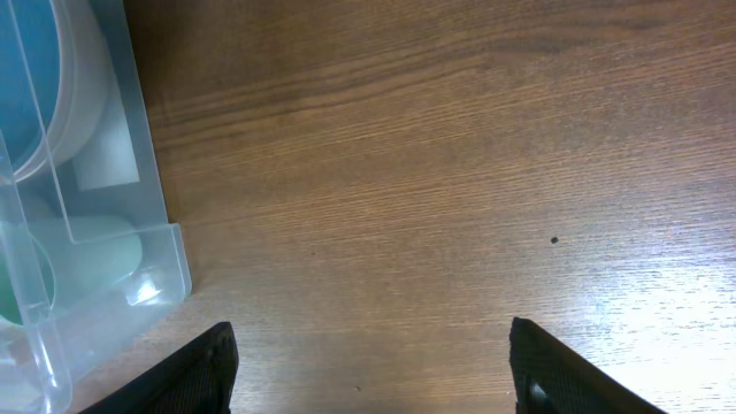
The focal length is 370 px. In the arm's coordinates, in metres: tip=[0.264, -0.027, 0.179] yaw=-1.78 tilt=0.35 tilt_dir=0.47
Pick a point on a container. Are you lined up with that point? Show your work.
Container: pixel (67, 316)
Where the gripper would land: (423, 215)
Gap right in the picture ≈ -0.206 m
Gap up in the picture ≈ -0.053 m
Picture right, in the arm's axes = (cos(yaw), sin(yaw)) = (cos(-1.78), sin(-1.78)) = (-0.208, -0.978)
Picture up, in the arm's axes = (-sin(yaw), cos(yaw)) = (0.978, -0.208)
Move = gap right × picture right + gap up × picture up = -0.206 × (-0.208, -0.978) + (-0.053) × (0.978, -0.208) = (-0.009, 0.212) m
Goal = tip + move = (0.264, -0.027) + (-0.009, 0.212) = (0.255, 0.185) m
Distance to move = √((-0.009)² + 0.212²) = 0.212 m
Lined up (within 0.02 m)? 0.212 ≥ 0.02, so no
